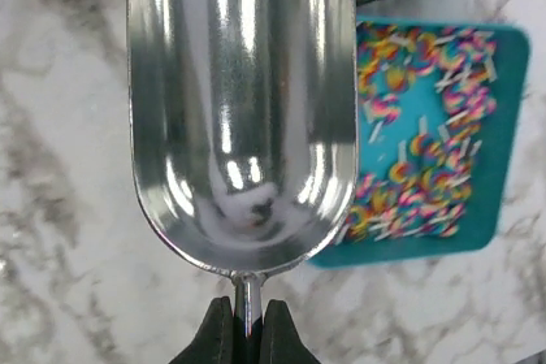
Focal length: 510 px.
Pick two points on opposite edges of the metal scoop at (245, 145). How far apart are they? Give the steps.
True size ≈ 5.4 cm
Opposite edges: (132, 148), (356, 144)
Size in pixels = sqrt((356 - 132)^2 + (148 - 144)^2) = 224 px
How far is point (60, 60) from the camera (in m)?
0.34
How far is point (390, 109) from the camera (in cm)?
42.5
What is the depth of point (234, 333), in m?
0.11
